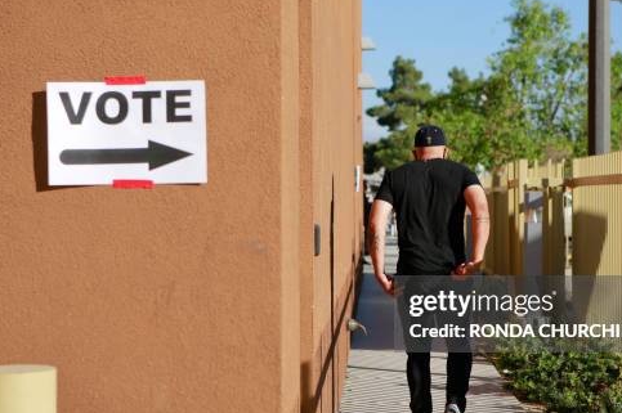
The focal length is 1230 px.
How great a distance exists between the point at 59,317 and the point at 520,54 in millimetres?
44028

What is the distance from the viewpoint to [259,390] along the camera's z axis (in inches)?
171

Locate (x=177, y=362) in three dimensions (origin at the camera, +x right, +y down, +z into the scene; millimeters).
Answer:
(-473, 550, 4348)

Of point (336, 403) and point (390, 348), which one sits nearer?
point (336, 403)

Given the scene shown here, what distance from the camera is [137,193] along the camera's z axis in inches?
172

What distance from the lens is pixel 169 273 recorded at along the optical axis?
14.3 ft

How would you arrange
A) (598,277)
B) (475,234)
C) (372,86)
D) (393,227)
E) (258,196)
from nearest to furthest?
(258,196), (475,234), (598,277), (372,86), (393,227)

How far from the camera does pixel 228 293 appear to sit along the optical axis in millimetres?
4339

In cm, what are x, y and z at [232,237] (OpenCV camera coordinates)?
(-28, 11, 433)

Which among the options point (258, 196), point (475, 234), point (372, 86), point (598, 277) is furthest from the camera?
point (372, 86)

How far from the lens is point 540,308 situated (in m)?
14.0

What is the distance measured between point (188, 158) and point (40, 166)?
1.73 ft

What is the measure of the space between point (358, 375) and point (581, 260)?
122 inches

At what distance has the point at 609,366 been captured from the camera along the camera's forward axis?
10439 mm

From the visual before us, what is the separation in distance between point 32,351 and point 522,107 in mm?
45457

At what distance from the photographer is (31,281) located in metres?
4.35

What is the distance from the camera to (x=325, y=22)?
6822 mm

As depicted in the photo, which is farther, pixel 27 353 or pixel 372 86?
pixel 372 86

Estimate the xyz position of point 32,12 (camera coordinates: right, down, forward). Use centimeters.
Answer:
(-97, -68, 434)

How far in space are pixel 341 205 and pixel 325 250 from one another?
358 centimetres

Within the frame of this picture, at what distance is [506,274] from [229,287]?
14.1 meters

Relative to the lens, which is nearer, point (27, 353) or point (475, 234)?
point (27, 353)

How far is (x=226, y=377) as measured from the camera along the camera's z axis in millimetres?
4334
